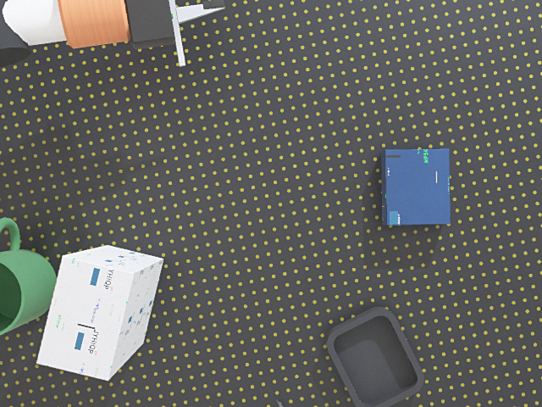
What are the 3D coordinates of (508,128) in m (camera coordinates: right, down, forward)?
(0.270, -0.085, 0.827)

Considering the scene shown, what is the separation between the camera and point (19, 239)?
80.1cm

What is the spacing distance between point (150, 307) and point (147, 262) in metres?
0.08

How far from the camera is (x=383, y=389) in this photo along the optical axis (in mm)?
822

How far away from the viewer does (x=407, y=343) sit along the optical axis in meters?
0.81

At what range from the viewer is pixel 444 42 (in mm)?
827

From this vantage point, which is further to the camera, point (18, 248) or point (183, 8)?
point (18, 248)

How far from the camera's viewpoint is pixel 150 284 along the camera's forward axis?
767mm

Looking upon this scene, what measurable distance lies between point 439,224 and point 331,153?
14.4 centimetres

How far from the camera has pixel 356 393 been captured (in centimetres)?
82.2

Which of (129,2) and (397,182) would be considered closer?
(129,2)

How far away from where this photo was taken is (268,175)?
827 mm

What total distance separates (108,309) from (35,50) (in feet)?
1.14

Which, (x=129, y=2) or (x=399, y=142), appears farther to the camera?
(x=399, y=142)

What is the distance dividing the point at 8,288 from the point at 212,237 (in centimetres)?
23.6

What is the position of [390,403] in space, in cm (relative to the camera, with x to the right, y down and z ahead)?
(13.3, 22.1, 80.6)

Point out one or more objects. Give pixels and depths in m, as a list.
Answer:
- box (99, 310): 0.646 m

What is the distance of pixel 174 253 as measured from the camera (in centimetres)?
82.6
